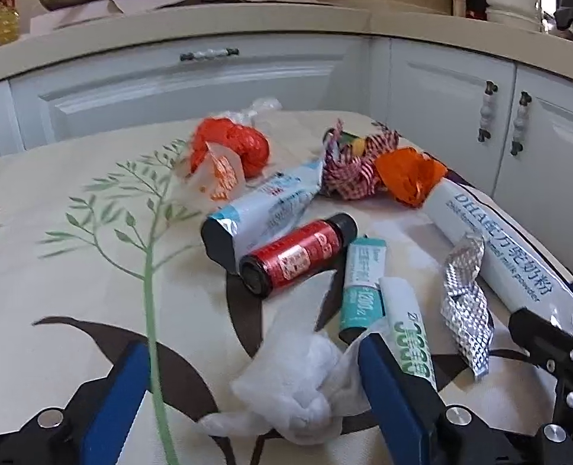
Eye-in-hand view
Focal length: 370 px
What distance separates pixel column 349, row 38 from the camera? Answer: 29.8 inches
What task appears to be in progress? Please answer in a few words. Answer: Picking up scattered small items
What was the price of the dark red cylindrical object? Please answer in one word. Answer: Unknown
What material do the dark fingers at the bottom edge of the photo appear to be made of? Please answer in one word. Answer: Plastic
